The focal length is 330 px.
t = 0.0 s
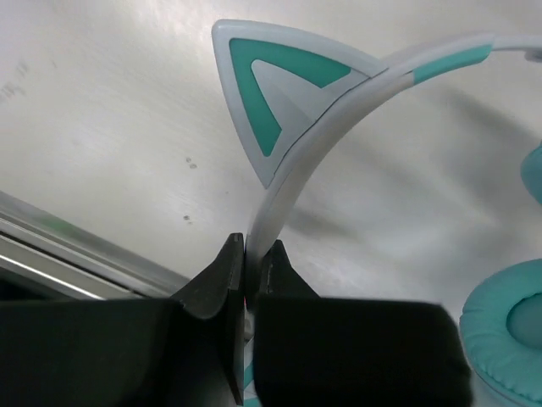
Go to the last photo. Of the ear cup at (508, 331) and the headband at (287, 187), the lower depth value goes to the headband.
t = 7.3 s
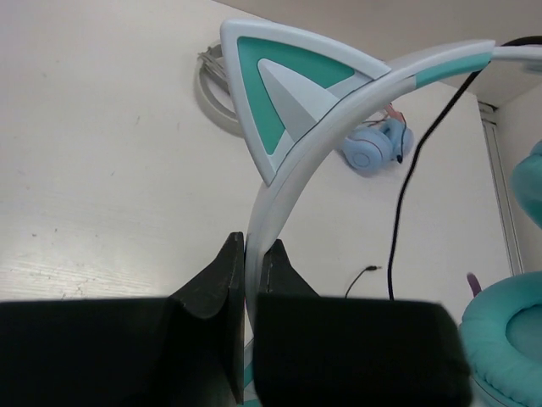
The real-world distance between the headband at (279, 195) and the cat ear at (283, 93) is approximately 3.3 cm.
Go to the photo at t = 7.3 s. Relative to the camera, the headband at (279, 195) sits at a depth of 11.3 cm.
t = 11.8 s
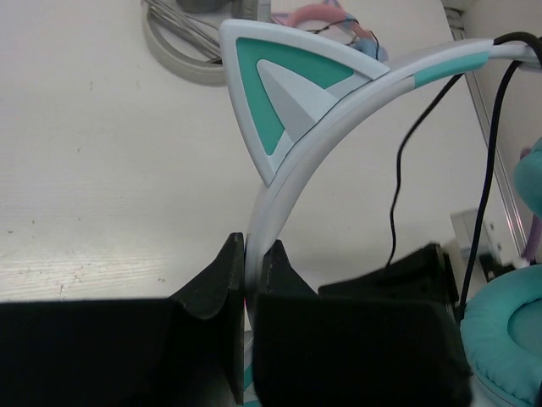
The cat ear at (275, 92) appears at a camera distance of 10.3 cm.
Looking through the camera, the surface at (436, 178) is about 66.4 cm away.
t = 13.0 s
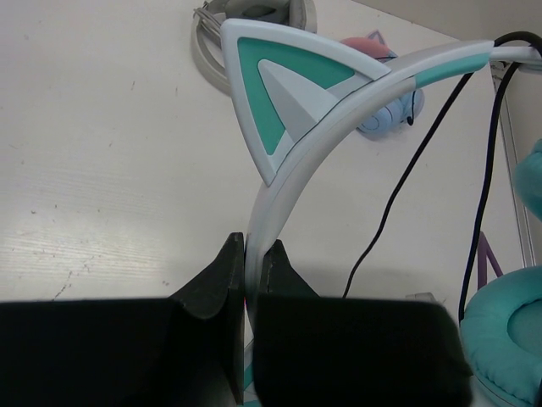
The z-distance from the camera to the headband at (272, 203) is 11.4 cm.
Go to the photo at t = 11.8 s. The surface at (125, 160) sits 46.9 cm from the camera.
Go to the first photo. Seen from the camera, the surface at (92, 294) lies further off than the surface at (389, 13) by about 5.4 cm.
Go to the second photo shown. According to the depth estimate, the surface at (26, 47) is 51.8 cm from the camera.
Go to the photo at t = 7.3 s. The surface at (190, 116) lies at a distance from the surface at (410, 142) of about 41.5 cm.
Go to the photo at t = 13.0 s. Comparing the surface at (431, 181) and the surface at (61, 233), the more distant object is the surface at (431, 181).
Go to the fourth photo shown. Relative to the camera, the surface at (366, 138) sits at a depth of 62.9 cm.
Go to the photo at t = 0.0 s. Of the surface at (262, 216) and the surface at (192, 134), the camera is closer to the surface at (262, 216).
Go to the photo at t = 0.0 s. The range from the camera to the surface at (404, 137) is 22.5 cm.
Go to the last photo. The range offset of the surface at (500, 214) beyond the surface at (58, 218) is 27.6 cm.
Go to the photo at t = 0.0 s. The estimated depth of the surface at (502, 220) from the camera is 24.7 cm.
